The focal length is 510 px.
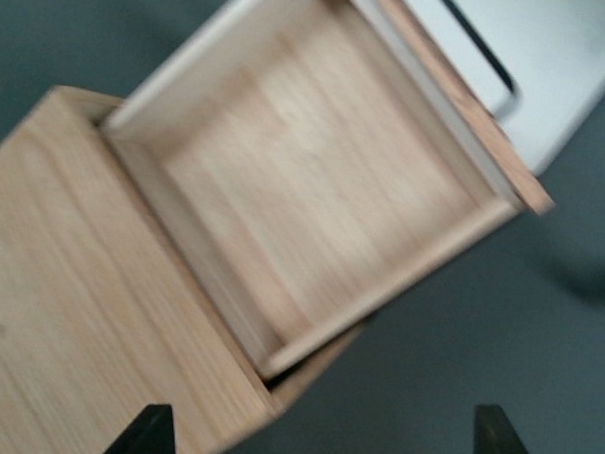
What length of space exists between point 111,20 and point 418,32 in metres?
0.60

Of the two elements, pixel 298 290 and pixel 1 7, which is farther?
pixel 1 7

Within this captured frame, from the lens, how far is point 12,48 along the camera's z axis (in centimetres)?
88.7

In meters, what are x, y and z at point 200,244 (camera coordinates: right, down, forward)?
(-0.089, 0.015, 0.461)

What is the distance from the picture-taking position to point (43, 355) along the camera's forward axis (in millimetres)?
469

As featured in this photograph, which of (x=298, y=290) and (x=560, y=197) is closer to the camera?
(x=298, y=290)

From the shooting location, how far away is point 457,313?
2.173 ft

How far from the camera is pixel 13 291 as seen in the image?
0.47 metres

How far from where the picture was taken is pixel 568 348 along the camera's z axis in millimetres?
616

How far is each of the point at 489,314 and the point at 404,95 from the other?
36.5 cm

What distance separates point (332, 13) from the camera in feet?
1.38

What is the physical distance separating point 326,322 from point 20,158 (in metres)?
0.29

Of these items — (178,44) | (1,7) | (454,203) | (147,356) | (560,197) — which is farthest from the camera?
(1,7)

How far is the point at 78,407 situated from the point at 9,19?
0.71 m

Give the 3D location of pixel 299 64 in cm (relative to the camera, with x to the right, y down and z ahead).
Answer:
(-0.2, -13.8, 43.6)

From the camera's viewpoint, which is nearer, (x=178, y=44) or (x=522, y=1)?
(x=522, y=1)

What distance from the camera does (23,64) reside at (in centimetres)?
88.3

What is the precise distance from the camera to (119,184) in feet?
1.40

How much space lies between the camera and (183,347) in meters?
0.41

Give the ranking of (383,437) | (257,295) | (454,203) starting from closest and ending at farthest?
1. (454,203)
2. (257,295)
3. (383,437)

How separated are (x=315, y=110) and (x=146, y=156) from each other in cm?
16.3

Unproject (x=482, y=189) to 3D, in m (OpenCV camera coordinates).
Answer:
(0.139, -0.029, 0.384)

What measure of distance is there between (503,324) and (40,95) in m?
0.81
